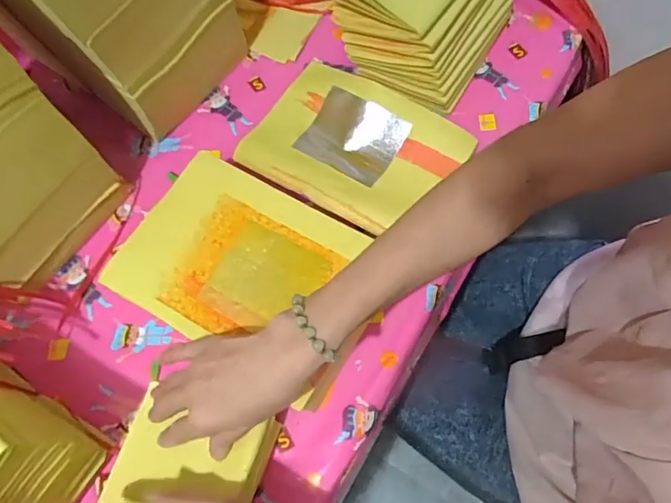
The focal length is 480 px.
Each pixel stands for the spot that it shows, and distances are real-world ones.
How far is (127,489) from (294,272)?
0.734ft

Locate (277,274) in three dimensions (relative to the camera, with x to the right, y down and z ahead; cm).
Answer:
(-5.3, 2.2, 45.3)

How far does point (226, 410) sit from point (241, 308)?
111 millimetres

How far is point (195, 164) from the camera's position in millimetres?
486

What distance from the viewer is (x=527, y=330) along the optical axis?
1.730ft

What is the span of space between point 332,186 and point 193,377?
0.765 feet

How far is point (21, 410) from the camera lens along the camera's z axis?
0.407 meters

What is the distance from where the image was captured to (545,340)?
1.584 feet

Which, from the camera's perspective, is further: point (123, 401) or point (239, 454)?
point (123, 401)

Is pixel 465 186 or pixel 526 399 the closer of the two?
pixel 465 186

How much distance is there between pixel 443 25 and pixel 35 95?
0.364 m

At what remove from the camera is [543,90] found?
0.521 metres

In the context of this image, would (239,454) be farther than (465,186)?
Yes

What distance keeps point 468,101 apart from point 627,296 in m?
0.301

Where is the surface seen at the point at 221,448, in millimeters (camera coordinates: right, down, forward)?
(-92, 161, 403)

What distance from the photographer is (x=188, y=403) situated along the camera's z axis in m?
0.365

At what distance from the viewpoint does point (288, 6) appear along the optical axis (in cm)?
60.6

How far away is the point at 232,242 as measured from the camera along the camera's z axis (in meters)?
0.470

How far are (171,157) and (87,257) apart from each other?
0.140 meters

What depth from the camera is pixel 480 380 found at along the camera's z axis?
0.597 m

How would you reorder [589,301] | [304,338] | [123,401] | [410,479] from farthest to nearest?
[410,479] → [123,401] → [589,301] → [304,338]

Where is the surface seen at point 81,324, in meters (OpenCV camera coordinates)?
(-0.254, 0.073, 0.507)

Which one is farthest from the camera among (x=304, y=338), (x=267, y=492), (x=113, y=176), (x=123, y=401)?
(x=113, y=176)
